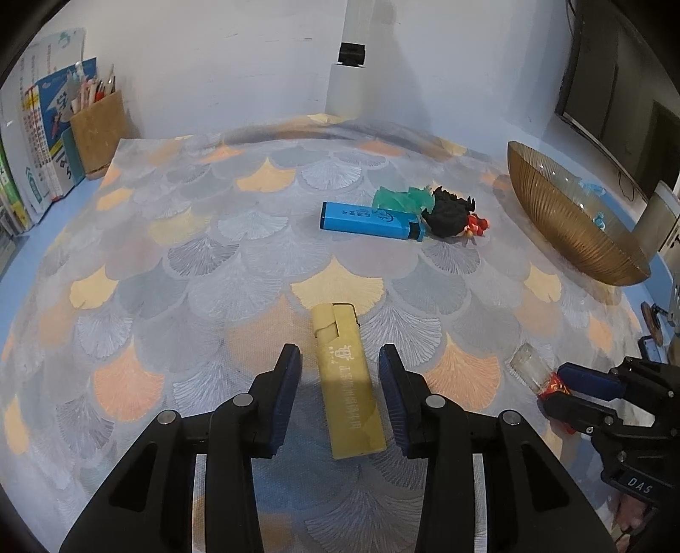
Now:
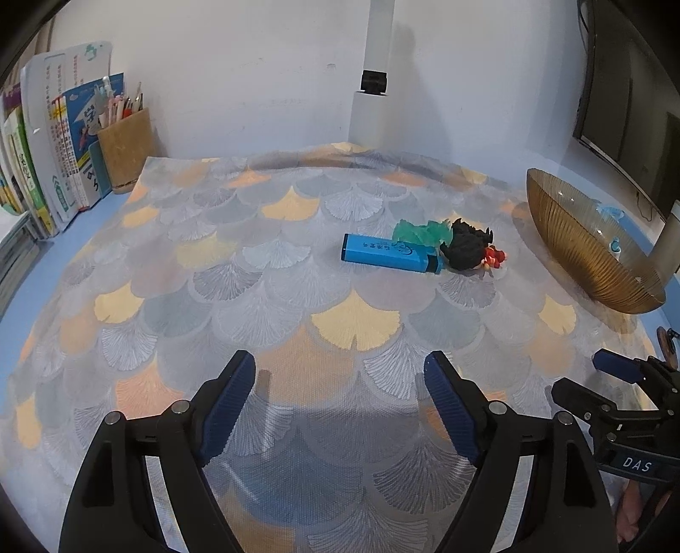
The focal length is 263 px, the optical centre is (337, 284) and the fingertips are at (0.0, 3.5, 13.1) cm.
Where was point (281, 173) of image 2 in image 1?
[255, 146]
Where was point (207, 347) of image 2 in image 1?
[184, 324]
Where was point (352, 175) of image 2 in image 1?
[329, 145]
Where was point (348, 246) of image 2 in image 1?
[326, 214]
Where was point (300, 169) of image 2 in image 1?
[275, 142]
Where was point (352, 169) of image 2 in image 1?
[329, 140]
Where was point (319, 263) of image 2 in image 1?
[297, 232]
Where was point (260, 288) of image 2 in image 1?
[237, 260]
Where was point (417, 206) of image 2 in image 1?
[396, 175]
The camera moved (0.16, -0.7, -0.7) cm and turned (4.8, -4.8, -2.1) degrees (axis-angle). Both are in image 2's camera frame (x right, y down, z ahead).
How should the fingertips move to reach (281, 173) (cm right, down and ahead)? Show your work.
In image 1: (255, 146)
Lens distortion: too large to triangulate
Estimated depth ~ 28.6 cm
Right of the camera ~ -6.6 cm
Down from the camera ~ -13.1 cm
From the fingertips = (right, down, depth) - fingertips = (-6.6, -13.1, 28.6) - (0.0, 3.5, 13.1) = (-6.6, -16.6, 15.5) cm
If I closed now, would that point be between the fingertips? no
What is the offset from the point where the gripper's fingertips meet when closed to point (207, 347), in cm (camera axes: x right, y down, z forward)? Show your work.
In image 1: (184, 324)
Lens distortion: too large to triangulate
Estimated depth ~ 14.2 cm
Right of the camera ~ -7.8 cm
Down from the camera ~ 3.8 cm
From the fingertips = (right, down, depth) - fingertips = (-7.8, 3.8, 14.2) - (0.0, 3.5, 13.1) = (-7.8, 0.3, 1.1) cm
If I closed now, would that point be between the fingertips? no
